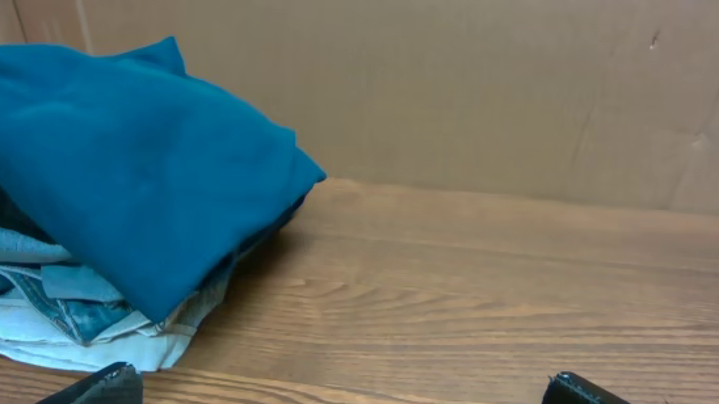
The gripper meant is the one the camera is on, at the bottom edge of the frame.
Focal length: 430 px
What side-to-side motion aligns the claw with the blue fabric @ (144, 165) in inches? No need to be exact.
left: 5
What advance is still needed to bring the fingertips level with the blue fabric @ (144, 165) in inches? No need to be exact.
7
